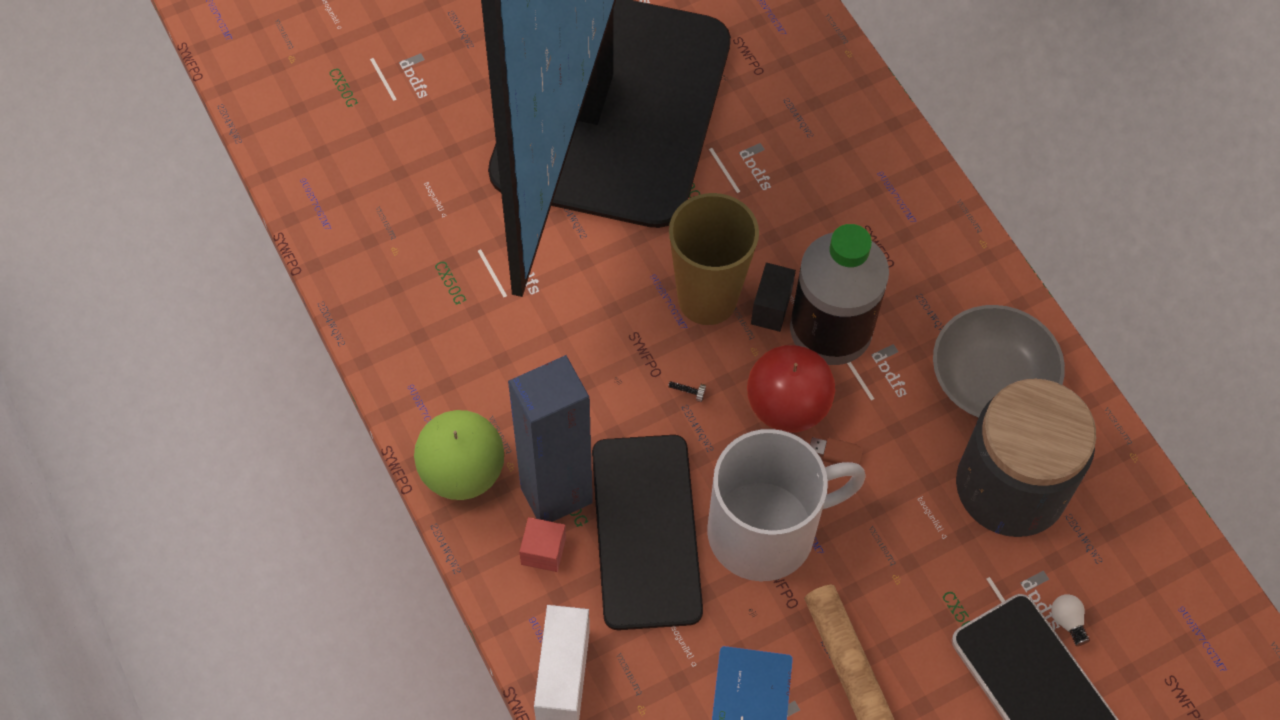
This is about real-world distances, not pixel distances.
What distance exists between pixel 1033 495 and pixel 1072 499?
0.11 m

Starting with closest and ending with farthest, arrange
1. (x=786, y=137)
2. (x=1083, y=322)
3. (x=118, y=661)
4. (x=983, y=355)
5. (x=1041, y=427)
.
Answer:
(x=1041, y=427) < (x=983, y=355) < (x=786, y=137) < (x=118, y=661) < (x=1083, y=322)

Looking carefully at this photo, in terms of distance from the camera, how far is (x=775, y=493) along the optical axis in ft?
4.53

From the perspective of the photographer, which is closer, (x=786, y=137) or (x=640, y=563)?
(x=640, y=563)

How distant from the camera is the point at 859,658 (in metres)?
1.30

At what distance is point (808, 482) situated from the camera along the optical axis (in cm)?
133.7

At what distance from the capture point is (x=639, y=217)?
148.5 centimetres

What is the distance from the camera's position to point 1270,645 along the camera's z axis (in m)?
1.34

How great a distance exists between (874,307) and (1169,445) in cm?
85.9

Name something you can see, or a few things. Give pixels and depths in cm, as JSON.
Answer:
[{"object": "block", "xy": [542, 544], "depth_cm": 133.4}, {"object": "bottle", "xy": [839, 294], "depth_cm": 134.7}]

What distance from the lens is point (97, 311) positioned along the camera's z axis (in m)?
2.16

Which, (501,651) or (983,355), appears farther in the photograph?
(983,355)

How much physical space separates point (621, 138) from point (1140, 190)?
3.199 feet

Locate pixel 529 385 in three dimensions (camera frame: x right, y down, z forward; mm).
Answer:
(-75, 17, 1214)

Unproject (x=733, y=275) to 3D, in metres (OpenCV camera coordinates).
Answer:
(0.071, -0.064, 1.369)

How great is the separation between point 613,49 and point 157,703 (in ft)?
2.98

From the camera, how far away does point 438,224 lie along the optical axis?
1491mm

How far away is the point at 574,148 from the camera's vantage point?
1.51 metres
